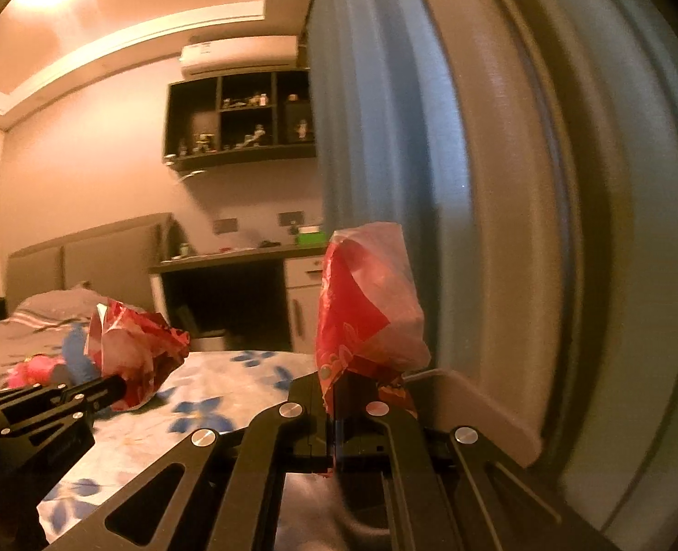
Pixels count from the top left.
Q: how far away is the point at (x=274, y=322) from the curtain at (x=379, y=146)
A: Around 1.262m.
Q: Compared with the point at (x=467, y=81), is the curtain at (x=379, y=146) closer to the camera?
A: No.
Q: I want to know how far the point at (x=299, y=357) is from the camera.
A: 0.566m, roughly.
